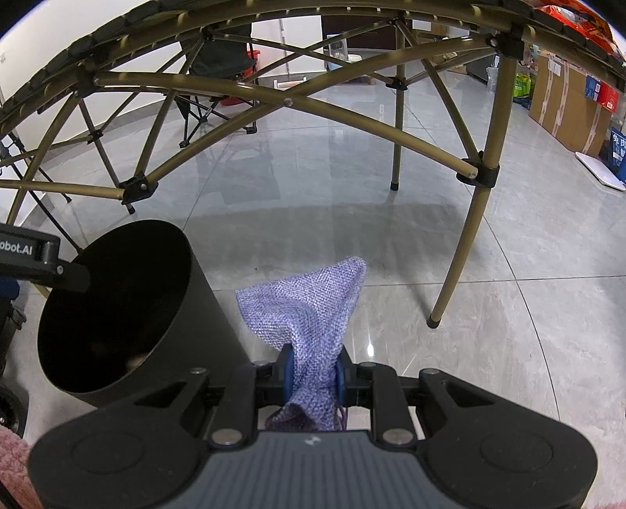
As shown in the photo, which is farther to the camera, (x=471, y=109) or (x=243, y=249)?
(x=471, y=109)

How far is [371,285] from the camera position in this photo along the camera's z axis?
1.852 feet

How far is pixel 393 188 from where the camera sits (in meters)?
0.752

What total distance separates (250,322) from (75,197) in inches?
56.87

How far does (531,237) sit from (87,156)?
7.661 ft

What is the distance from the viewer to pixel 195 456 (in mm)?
47

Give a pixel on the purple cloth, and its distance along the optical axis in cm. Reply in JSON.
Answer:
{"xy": [305, 309], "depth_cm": 17.0}

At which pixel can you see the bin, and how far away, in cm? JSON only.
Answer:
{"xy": [117, 313], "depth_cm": 35.4}

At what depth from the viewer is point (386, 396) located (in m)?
0.074

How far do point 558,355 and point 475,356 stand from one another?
0.211 metres

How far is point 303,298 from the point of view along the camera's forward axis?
0.598ft

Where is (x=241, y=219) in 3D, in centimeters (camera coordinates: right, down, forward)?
(-18.7, -16.2, 71.8)

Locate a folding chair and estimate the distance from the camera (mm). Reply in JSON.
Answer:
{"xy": [219, 67], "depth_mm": 1029}

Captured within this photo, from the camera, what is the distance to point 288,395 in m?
0.098

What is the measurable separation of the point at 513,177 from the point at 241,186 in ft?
3.055

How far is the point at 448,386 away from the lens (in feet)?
0.257

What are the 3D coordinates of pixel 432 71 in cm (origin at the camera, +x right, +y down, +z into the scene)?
(17.5, -31.5, 32.1)

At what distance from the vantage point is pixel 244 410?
6.6 cm

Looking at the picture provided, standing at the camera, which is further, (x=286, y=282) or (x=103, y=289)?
(x=103, y=289)

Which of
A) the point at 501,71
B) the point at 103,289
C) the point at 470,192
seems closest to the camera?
the point at 501,71
